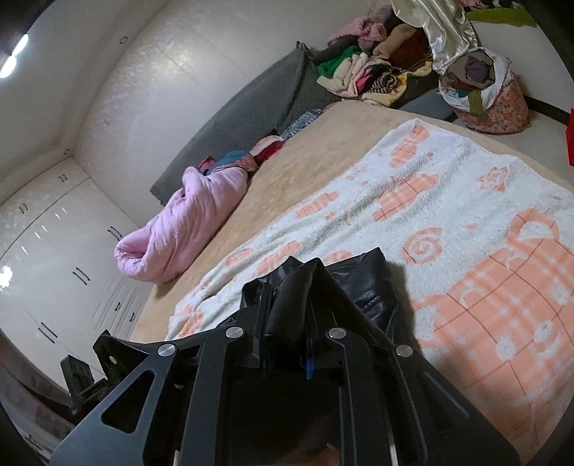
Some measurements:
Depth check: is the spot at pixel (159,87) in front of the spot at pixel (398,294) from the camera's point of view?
No

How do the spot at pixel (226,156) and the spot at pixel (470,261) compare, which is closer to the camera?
spot at pixel (470,261)

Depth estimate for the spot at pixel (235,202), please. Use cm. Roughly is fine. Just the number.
122

